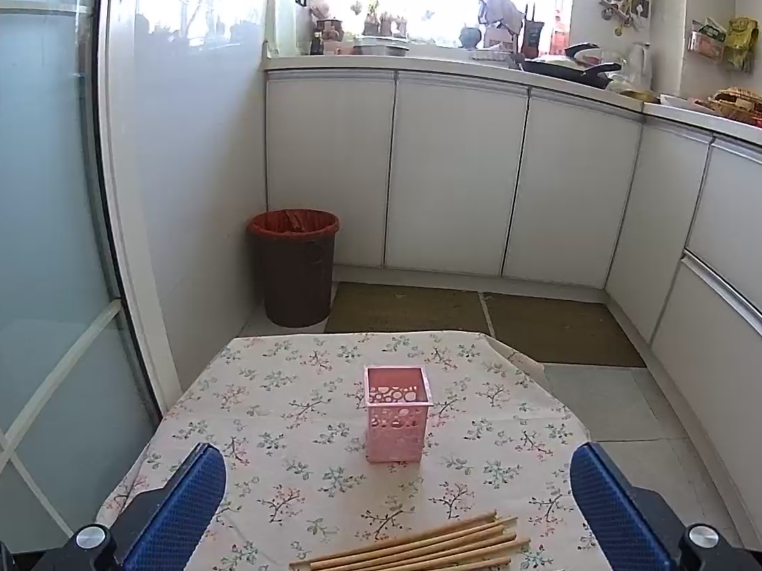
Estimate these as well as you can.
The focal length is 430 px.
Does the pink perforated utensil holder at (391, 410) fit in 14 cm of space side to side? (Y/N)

Y

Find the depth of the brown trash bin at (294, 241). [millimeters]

roughly 1097 mm

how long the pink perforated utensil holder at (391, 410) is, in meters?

roughly 0.121 m

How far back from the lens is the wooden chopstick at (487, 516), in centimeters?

roughly 46.0 cm

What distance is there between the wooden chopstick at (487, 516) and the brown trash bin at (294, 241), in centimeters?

roughly 87.2 cm

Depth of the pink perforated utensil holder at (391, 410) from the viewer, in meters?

roughly 0.482 m

